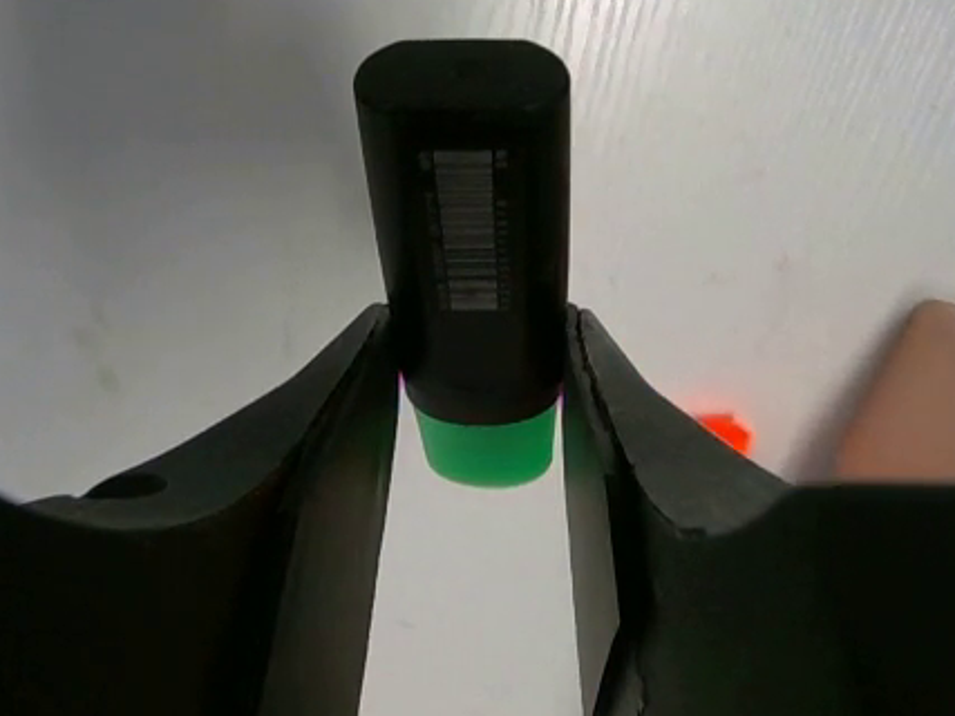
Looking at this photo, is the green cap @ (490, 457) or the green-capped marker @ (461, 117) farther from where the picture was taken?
The green cap

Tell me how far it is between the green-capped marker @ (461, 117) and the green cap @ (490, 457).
Around 8 cm

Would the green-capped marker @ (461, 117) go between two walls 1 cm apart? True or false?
False

